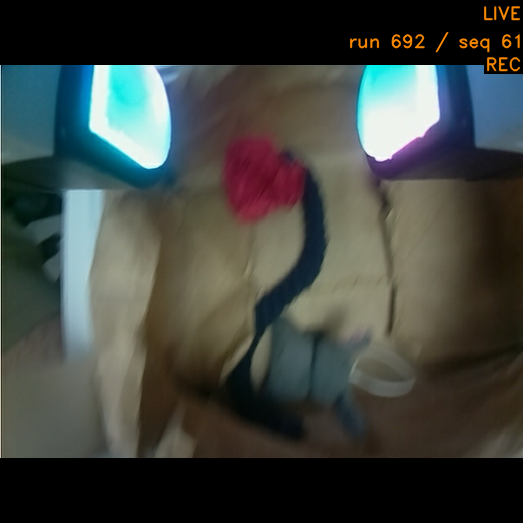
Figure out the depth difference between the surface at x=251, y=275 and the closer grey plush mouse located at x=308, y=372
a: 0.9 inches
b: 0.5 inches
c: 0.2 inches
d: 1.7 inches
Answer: d: 1.7 inches
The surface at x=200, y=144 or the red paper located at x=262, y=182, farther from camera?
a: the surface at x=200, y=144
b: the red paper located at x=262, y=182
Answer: a: the surface at x=200, y=144
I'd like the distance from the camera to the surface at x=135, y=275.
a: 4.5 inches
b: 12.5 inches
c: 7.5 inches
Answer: a: 4.5 inches
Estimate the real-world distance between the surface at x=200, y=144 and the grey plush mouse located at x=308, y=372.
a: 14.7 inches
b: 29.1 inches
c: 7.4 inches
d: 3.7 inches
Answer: c: 7.4 inches
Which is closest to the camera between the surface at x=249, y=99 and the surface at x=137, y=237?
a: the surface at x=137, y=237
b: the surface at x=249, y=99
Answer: a: the surface at x=137, y=237
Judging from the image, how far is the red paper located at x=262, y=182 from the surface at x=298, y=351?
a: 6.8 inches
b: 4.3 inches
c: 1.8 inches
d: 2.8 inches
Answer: b: 4.3 inches
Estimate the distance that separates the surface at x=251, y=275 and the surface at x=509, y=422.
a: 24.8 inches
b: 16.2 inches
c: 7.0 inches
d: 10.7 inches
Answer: c: 7.0 inches
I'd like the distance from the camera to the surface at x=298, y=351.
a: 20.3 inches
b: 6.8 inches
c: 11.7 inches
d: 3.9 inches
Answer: b: 6.8 inches
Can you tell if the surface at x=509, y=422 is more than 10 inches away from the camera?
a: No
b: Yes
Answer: a: No
